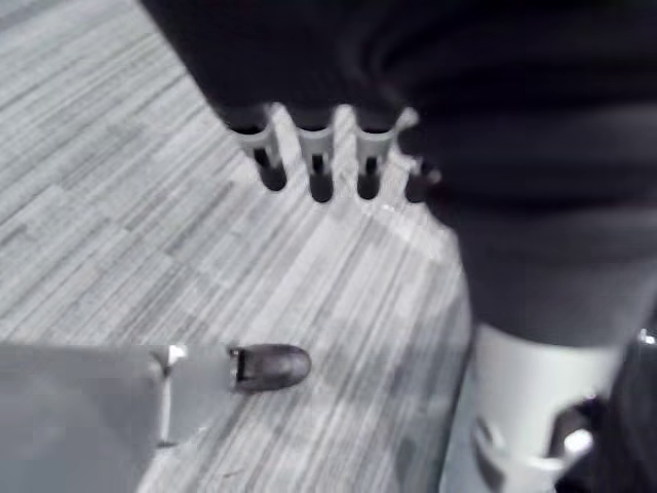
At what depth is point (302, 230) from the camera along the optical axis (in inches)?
23.63

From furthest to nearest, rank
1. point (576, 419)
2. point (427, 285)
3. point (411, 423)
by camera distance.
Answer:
point (427, 285) → point (411, 423) → point (576, 419)

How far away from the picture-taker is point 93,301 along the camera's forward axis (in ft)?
1.448

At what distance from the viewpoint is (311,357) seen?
20.84 inches

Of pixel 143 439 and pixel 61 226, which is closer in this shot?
pixel 143 439

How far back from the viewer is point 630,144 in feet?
0.135

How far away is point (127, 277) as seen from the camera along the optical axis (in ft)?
1.525

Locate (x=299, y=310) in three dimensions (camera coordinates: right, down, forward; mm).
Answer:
(-69, 97, 546)

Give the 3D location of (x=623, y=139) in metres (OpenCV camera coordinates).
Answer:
(0.038, -0.016, 0.041)

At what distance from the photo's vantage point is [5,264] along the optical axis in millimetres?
417

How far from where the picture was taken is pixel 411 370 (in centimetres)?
59.3

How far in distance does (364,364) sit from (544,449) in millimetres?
470

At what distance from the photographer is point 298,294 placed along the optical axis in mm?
555

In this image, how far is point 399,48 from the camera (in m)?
0.055

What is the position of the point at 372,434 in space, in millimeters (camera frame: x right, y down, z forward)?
(58, 306, 526)

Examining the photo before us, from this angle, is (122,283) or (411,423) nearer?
(122,283)

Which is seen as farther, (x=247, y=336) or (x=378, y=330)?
(x=378, y=330)

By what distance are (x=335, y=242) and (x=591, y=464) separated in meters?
0.509

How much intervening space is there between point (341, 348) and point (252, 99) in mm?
510

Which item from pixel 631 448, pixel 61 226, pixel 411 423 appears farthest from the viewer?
pixel 411 423

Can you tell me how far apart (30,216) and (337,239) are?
1.581ft

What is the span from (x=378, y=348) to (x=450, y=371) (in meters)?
0.168

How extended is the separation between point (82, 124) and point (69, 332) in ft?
1.116
